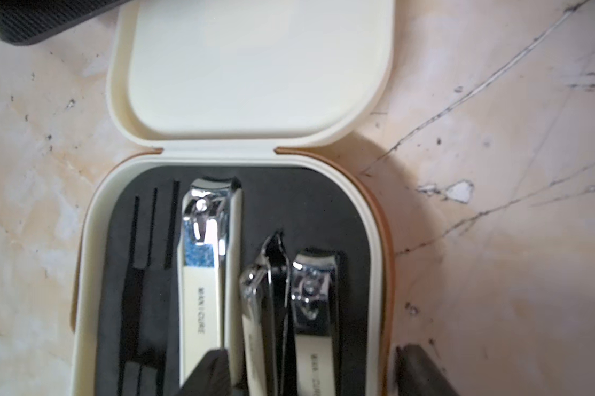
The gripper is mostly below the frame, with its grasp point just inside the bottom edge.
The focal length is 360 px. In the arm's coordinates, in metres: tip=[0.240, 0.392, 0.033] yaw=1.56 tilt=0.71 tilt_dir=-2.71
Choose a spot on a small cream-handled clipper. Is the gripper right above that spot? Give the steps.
Small cream-handled clipper: at (211, 205)
Where the gripper would land: (309, 378)
Error right in the image ≈ -0.029 m
Error up in the image ≈ 0.044 m
Image right, in the arm's axes = (cos(yaw), sin(yaw)) = (cos(1.56), sin(1.56)) = (0.011, 1.000)
Image up, in the arm's axes = (-sin(yaw), cos(yaw)) = (-1.000, 0.011)
Move = error right × image right + error up × image up = -0.029 × (0.011, 1.000) + 0.044 × (-1.000, 0.011) = (-0.044, -0.029) m
Goal = tip + move = (0.240, 0.392) + (-0.044, -0.029) = (0.196, 0.363) m
Length of the move = √((-0.044)² + (-0.029)²) = 0.053 m
Lined up (within 0.02 m)? 0.053 ≥ 0.02, so no
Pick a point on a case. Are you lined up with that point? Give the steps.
Case: at (250, 65)
Where the gripper would land: (309, 378)
Error right in the image ≈ -0.026 m
Error up in the image ≈ 0.093 m
Image right, in the arm's axes = (cos(yaw), sin(yaw)) = (cos(1.56), sin(1.56)) = (0.011, 1.000)
Image up, in the arm's axes = (-sin(yaw), cos(yaw)) = (-1.000, 0.011)
Move = error right × image right + error up × image up = -0.026 × (0.011, 1.000) + 0.093 × (-1.000, 0.011) = (-0.093, -0.025) m
Goal = tip + move = (0.240, 0.392) + (-0.093, -0.025) = (0.147, 0.367) m
Length of the move = √((-0.093)² + (-0.025)²) = 0.096 m
Lined up (within 0.02 m)? 0.096 ≥ 0.02, so no
